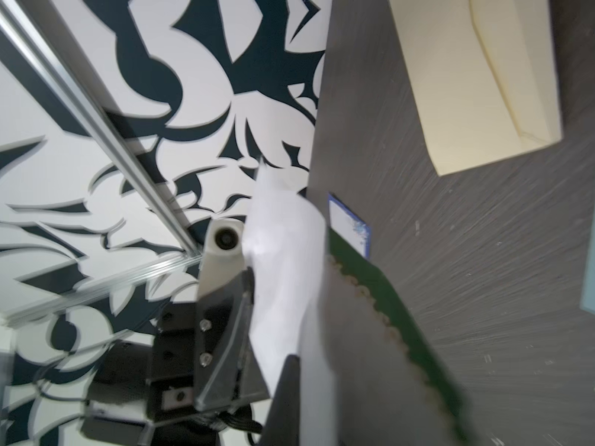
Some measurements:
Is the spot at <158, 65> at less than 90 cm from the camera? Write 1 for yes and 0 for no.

1

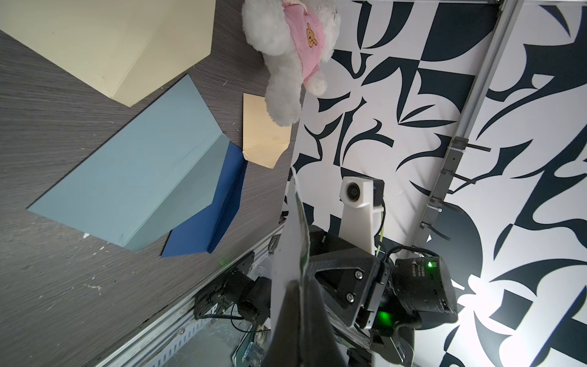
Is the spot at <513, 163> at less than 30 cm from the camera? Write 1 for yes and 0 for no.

0

